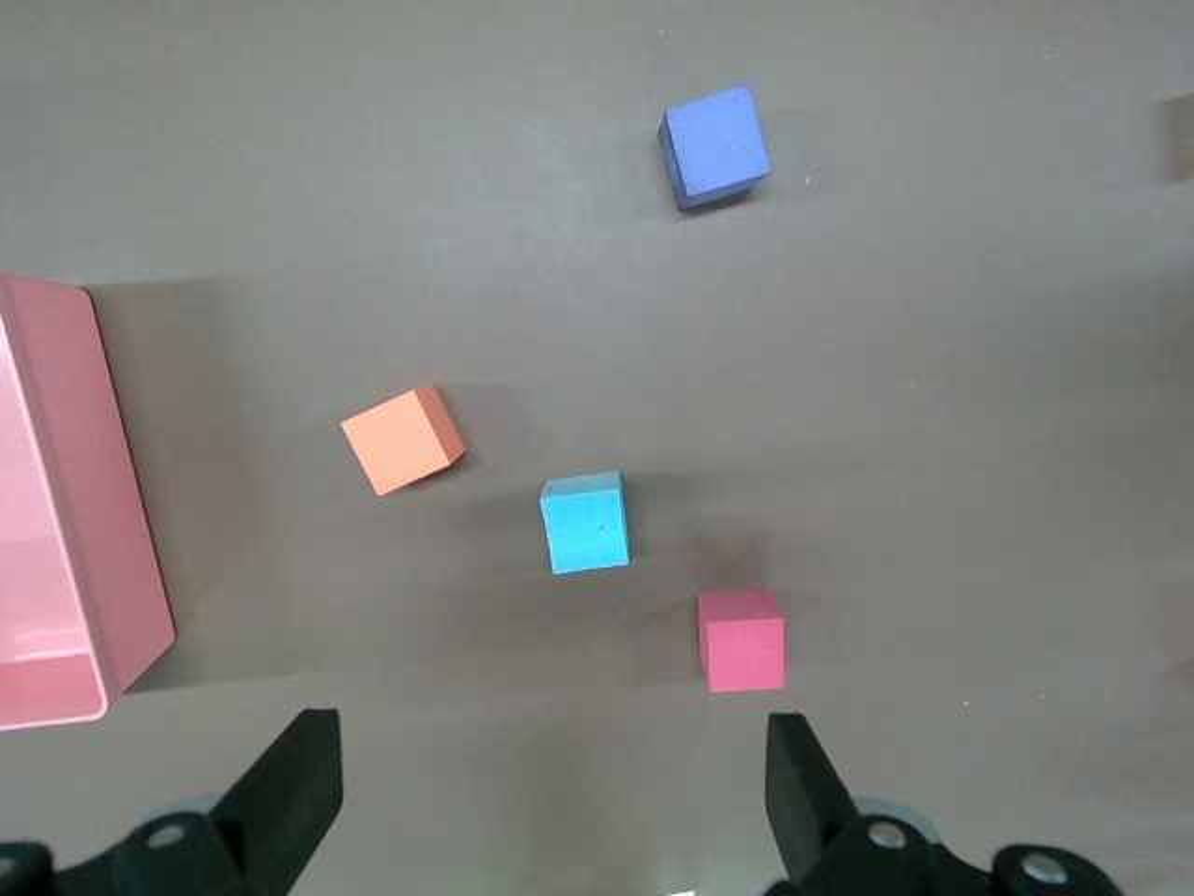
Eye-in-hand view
The image puts the pink bin at a depth of 51 centimeters.
A grasp on the blue block at x=711, y=135 requires a jaw opening of about 7 centimeters.
As the crow flies, the blue block at x=711, y=135 to the pink bin at x=84, y=611 is 55 centimeters.
